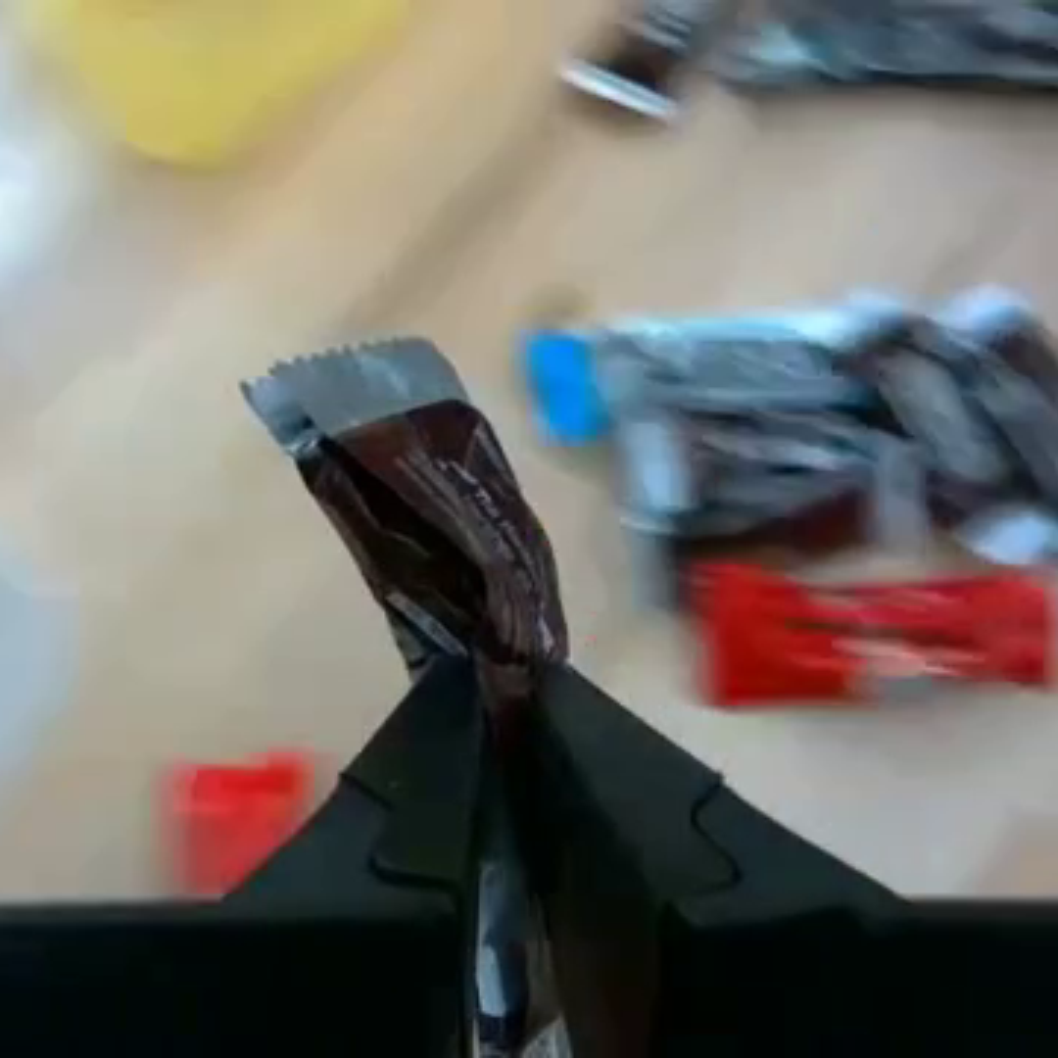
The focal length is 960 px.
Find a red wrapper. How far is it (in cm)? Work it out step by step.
Pixel: (862, 645)
Endpoints: (877, 586), (877, 700)
Size in pixels = 700 - 586 = 114 px
Physical size ≈ 2.8 cm
Distance from the camera = focal length · physical size / size in pixels = 960 · 2.8 / 114 = 23.6 cm
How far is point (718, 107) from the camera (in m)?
0.289
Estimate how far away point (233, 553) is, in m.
0.265
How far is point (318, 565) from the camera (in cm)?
26.2
